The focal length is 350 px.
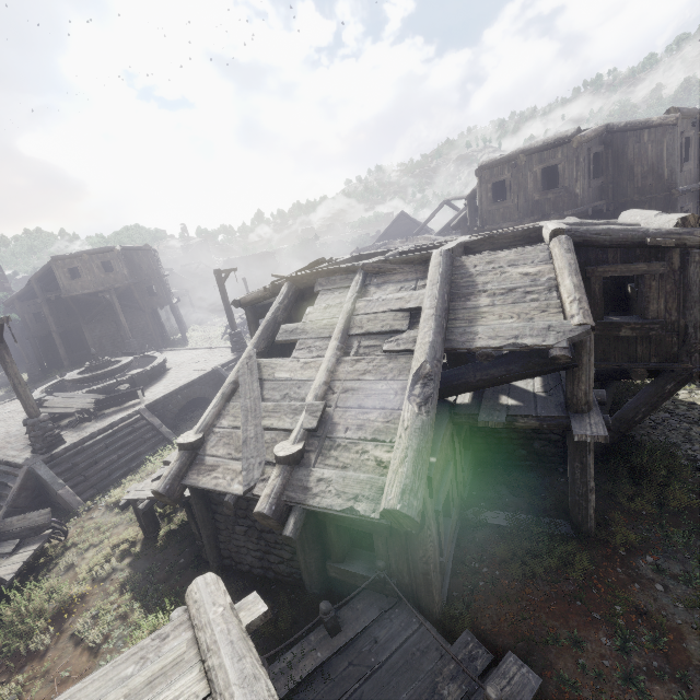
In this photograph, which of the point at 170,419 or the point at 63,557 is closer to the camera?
the point at 63,557

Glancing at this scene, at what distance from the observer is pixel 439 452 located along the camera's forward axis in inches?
239

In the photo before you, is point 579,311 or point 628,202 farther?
point 628,202

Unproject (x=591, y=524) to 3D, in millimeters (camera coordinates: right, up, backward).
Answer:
(4762, -3444, -6910)

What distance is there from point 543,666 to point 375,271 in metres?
8.06

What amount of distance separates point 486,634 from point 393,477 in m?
3.45

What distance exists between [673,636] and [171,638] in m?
7.00

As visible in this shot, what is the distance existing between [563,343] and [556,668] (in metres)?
4.85

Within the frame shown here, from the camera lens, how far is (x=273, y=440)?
655 cm

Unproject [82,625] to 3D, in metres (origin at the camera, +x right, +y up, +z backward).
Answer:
(-5.48, -5.64, -7.17)

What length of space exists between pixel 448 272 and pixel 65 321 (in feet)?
123

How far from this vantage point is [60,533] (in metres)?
9.79

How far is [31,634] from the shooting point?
23.5 feet

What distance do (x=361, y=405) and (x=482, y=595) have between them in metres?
4.07

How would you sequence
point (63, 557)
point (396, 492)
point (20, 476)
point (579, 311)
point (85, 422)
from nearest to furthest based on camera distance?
point (396, 492) < point (579, 311) < point (63, 557) < point (20, 476) < point (85, 422)

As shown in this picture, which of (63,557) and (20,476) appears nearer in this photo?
(63,557)

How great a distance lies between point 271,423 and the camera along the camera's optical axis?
6820mm

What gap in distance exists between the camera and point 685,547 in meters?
6.45

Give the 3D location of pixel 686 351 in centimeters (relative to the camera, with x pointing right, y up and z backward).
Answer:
(693, -3, -721)

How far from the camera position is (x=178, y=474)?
683 centimetres

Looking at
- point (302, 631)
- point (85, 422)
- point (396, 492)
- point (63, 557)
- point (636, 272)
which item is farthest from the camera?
point (85, 422)

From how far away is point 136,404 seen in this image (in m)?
15.2

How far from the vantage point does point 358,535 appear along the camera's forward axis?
8.07 metres
